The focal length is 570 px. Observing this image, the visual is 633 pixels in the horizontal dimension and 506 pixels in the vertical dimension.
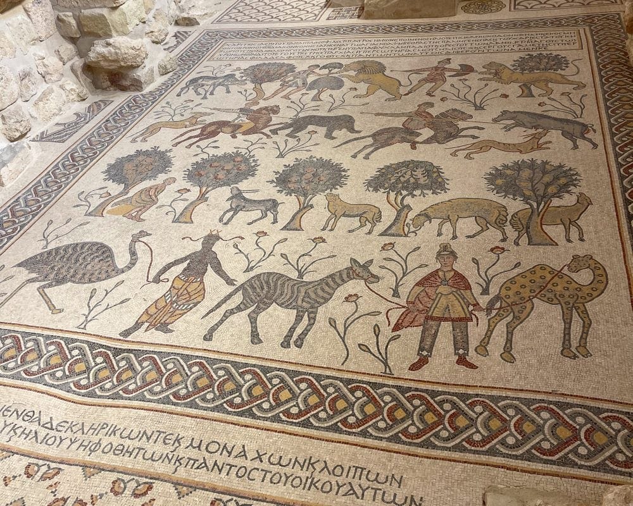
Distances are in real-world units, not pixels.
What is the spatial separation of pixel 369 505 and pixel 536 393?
59 centimetres

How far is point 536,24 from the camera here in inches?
164

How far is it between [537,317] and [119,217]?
6.11ft

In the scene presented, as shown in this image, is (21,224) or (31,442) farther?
(21,224)

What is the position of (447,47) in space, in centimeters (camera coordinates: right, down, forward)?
(93, -145, 402)

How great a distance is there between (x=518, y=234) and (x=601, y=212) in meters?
0.37

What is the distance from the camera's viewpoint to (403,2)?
451cm

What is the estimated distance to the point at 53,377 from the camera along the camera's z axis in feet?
6.23

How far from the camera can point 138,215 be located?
8.71 ft

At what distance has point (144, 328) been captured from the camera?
2049mm

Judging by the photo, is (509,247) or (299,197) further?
(299,197)

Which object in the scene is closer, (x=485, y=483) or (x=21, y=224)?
(x=485, y=483)

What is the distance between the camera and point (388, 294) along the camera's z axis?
6.75 feet

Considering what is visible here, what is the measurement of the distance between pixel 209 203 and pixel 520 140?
1.58m

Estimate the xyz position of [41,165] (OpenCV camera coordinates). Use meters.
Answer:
(-1.53, -0.49, 3.16)

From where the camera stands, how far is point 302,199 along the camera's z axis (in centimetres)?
265

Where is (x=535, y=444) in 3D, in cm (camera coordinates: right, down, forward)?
(59, 52, 153)

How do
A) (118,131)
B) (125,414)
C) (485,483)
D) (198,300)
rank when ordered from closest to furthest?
(485,483) → (125,414) → (198,300) → (118,131)

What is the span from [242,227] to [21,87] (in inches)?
74.1

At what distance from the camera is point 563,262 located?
2.09 meters

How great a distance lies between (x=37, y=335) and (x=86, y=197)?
38.5 inches

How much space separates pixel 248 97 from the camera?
365 cm

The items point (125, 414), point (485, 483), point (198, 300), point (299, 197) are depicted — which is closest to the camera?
point (485, 483)
